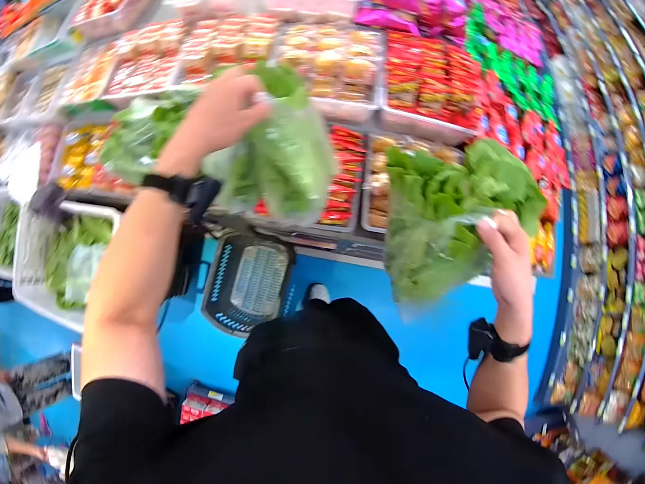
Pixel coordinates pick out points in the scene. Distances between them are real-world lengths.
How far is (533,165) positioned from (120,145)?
1.344 metres

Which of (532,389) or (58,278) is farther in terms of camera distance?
(532,389)

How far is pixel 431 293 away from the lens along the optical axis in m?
0.454

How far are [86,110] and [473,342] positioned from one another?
138.7 centimetres

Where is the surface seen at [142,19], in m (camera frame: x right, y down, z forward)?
(-0.647, -0.850, 0.694)

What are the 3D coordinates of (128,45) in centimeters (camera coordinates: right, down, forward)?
(-63.0, -67.5, 64.8)

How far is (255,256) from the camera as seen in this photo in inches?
63.85

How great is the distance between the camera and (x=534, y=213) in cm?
47.0

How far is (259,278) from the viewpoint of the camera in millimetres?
1620

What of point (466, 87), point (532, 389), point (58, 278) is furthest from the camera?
point (532, 389)

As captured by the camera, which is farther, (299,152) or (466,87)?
(466,87)

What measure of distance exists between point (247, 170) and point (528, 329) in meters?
0.499

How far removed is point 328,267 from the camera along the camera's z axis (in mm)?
1669

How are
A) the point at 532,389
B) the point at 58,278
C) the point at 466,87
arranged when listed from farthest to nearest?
the point at 532,389
the point at 58,278
the point at 466,87

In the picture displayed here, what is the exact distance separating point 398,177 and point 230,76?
34.1 cm

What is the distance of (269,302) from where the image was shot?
1605 mm

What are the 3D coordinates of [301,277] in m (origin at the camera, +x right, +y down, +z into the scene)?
(-0.119, 0.198, 1.640)

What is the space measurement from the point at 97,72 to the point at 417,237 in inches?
45.18

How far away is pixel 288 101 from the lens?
0.404 metres

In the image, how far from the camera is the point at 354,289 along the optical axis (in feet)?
5.321

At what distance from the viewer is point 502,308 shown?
1.158 feet

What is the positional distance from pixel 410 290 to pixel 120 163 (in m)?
0.813
